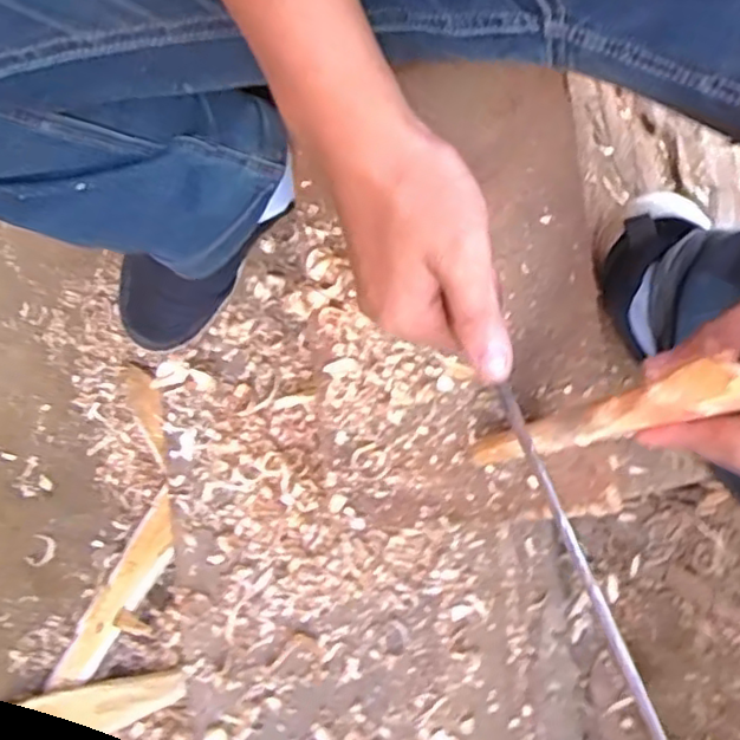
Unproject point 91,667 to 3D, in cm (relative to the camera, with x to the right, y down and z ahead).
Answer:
(-30.4, 32.4, 82.4)

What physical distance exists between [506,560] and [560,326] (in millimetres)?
257

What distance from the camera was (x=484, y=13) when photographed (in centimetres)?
35.7

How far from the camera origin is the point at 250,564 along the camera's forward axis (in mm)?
643

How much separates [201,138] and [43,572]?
1.865 ft

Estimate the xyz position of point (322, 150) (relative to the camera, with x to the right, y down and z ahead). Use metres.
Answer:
(-0.020, -0.090, 0.311)

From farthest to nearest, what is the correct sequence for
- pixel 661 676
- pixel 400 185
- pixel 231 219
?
pixel 661 676, pixel 231 219, pixel 400 185

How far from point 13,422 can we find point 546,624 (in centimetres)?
58.3

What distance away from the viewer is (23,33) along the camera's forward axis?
0.999 feet

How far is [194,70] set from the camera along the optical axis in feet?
1.198

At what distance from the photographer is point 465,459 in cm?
46.9

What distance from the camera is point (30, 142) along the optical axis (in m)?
0.385

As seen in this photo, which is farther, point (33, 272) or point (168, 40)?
point (33, 272)

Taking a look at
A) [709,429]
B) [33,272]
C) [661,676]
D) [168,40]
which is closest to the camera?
[709,429]

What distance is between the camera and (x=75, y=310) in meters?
0.826

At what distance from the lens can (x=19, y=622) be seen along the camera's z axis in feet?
2.763

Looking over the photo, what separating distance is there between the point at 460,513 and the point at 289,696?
0.899ft

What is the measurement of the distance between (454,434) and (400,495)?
2.08 inches

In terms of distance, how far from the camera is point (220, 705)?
63.3cm

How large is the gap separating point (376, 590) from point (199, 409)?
0.217 metres

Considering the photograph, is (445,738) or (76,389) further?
(76,389)

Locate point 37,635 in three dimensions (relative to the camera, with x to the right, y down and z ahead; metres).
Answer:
(-0.373, 0.297, 0.847)

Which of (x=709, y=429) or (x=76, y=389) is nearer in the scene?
(x=709, y=429)
